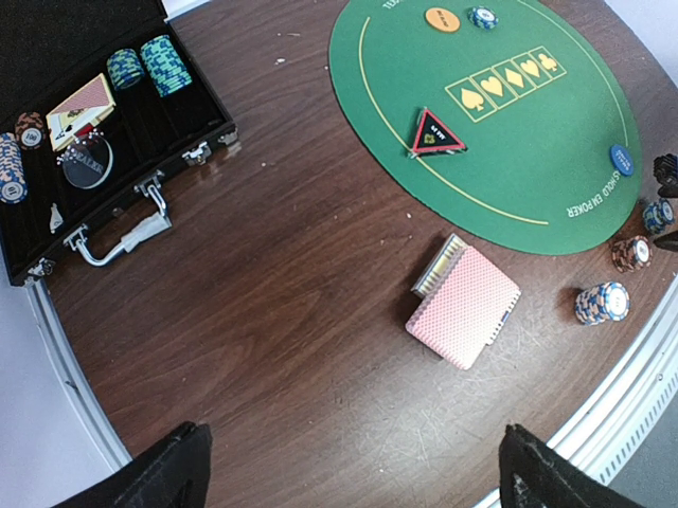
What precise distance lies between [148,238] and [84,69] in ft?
0.822

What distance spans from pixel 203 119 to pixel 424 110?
233 mm

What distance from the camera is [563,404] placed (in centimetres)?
32.2

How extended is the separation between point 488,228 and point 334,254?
16.2 centimetres

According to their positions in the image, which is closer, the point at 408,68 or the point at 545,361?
the point at 545,361

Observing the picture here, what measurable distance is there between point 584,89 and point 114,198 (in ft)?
2.051

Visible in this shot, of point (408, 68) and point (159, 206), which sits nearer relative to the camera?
point (159, 206)

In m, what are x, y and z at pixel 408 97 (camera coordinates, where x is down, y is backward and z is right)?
(-0.189, -0.369, 0.068)

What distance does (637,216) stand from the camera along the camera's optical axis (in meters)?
0.380

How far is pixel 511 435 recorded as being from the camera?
87mm

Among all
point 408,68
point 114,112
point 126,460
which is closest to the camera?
point 126,460

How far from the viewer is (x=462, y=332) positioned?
0.290 meters

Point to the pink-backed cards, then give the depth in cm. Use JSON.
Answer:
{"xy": [466, 307], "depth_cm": 29.4}

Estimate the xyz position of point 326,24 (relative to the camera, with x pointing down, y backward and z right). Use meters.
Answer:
(-0.307, -0.386, -0.027)

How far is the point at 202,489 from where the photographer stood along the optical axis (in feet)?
0.291

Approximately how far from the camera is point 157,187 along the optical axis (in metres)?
0.302

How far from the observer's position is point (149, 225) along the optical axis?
30.3 cm

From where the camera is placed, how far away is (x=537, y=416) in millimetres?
317
